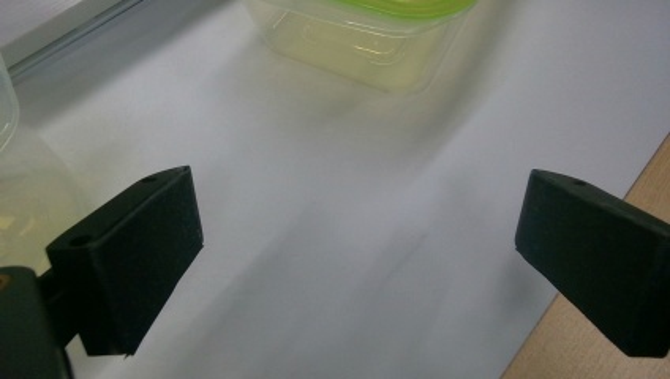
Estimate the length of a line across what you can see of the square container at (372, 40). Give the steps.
Real size: about 9.2 cm
Edges: (271, 45), (455, 45)
Size in the image = 455 - 271 = 184 px
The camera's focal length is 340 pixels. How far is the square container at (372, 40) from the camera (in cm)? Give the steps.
Distance = focal length * real size / size in the image = 340 * 9.2 / 184 = 17.0 cm
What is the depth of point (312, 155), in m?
0.146
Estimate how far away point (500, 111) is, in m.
0.150
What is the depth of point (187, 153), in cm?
14.9
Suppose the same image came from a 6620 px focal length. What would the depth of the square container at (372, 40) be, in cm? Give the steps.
Distance = focal length * real size / size in the image = 6620 * 9.2 / 184 = 331.0 cm
